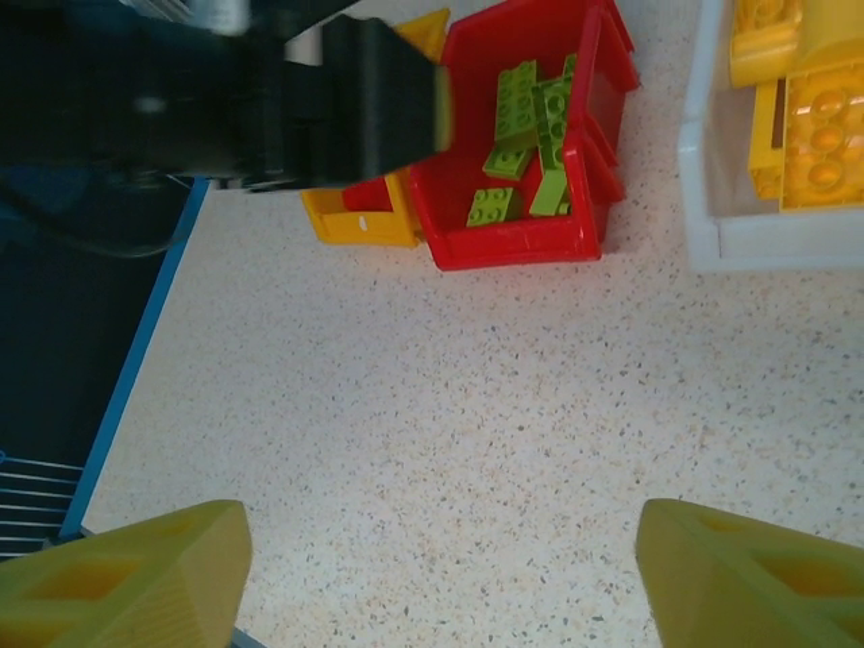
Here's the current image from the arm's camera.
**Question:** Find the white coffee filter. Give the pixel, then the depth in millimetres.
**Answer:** no white coffee filter visible

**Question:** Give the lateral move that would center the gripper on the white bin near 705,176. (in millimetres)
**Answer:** right: 126

